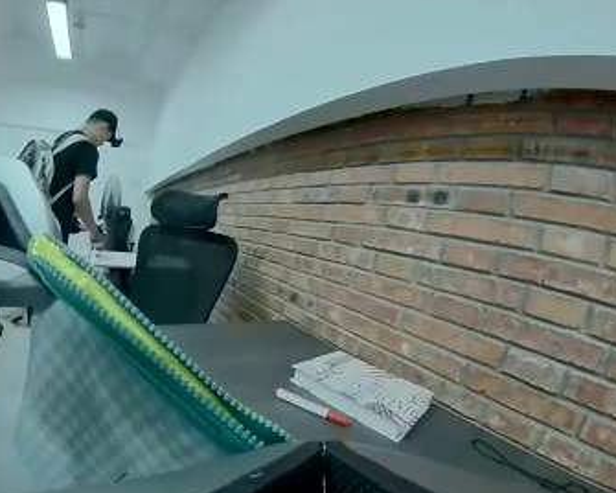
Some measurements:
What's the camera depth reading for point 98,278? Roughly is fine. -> 11 cm
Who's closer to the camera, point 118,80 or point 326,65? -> Point 326,65
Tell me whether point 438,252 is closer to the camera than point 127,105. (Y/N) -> Y
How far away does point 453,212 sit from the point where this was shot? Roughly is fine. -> 57 cm
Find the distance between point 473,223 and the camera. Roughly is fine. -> 53 cm
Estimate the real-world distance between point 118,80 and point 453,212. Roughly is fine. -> 495 cm
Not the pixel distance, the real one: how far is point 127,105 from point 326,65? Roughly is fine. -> 432 cm
